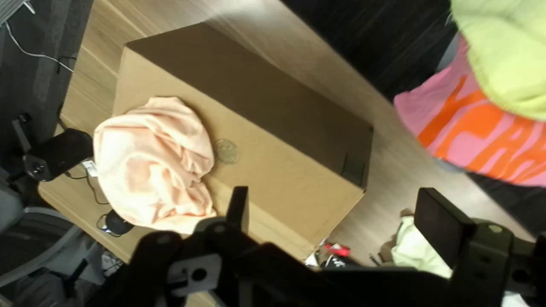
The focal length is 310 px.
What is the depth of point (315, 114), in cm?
63.5
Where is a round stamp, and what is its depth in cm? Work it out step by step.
Location: (227, 151)
Endpoints: (215, 151), (238, 151)
Apparent size = 238 − 215 = 23 px
Real size ≈ 4.3 cm
Depth = focal length × real size ÷ apparent size = 310 × 4.3 ÷ 23 = 58.0 cm
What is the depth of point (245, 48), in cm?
73.4
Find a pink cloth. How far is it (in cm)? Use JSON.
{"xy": [480, 130], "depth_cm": 32.0}
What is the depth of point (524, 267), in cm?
11.1
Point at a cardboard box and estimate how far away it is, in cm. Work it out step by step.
Location: (282, 183)
Endpoints: (120, 63), (354, 206)
Apparent size = √((354 − 120)² + (206 − 63)²) = 274 px
Real size ≈ 46.3 cm
Depth = focal length × real size ÷ apparent size = 310 × 46.3 ÷ 274 = 52.4 cm
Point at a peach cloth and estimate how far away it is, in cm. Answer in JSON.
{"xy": [149, 166], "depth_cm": 54.0}
